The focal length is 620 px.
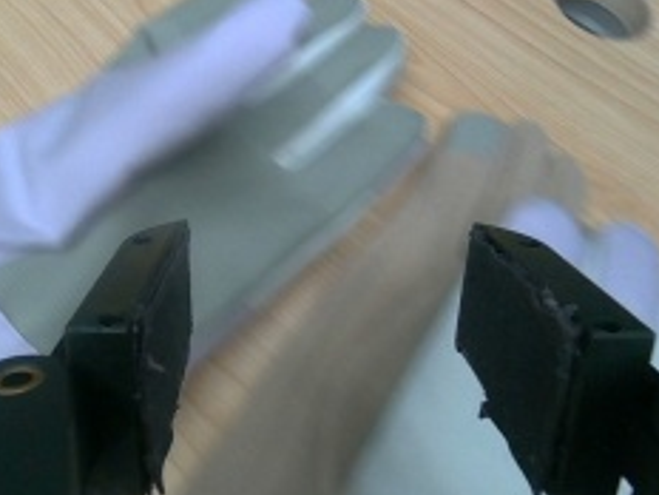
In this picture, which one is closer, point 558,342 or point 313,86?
point 558,342

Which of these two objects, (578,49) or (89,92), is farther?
(578,49)

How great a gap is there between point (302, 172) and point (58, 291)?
94mm

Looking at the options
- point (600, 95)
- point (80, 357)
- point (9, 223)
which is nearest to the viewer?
point (80, 357)

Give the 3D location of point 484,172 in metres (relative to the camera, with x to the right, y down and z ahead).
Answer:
(0.057, -0.028, 0.237)

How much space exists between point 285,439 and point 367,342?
43 millimetres

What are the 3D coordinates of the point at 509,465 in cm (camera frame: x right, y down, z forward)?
(4.2, 5.1, 15.1)

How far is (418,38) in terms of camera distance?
0.284 metres

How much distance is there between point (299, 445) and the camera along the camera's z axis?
0.190 metres

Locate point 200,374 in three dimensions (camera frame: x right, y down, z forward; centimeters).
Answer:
(-4.2, 4.0, 19.4)

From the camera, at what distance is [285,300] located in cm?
21.2

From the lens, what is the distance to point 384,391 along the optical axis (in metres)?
0.204

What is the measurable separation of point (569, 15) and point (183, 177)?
8.49 inches

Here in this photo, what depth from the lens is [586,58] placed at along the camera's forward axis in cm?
29.7

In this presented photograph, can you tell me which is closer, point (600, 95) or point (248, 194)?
point (248, 194)

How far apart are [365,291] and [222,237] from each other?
54 mm

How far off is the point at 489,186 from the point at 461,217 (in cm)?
1.6

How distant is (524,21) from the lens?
0.302m

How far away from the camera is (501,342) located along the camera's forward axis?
8.8 cm

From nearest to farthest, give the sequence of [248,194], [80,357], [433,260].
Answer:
1. [80,357]
2. [248,194]
3. [433,260]

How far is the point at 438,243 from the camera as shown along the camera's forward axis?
0.232m

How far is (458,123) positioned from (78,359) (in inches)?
8.05

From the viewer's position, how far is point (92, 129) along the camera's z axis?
18.4cm
